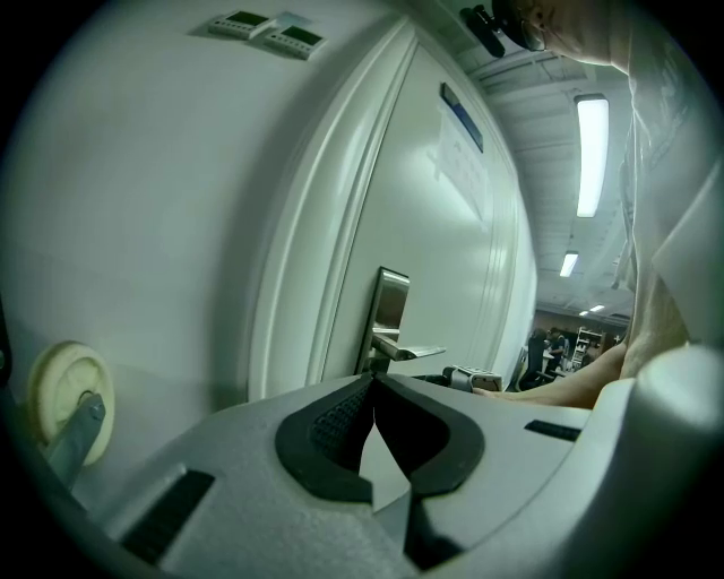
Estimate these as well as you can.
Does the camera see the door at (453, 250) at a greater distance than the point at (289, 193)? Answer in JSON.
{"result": true}
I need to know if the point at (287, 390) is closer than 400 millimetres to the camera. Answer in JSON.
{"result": true}
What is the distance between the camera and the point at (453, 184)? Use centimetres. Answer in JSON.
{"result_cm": 37.6}
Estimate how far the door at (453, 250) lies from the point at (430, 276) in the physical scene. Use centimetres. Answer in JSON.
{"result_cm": 11.6}
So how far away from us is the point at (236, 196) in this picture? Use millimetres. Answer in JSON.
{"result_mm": 145}
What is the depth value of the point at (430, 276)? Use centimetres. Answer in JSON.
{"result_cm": 36.2}
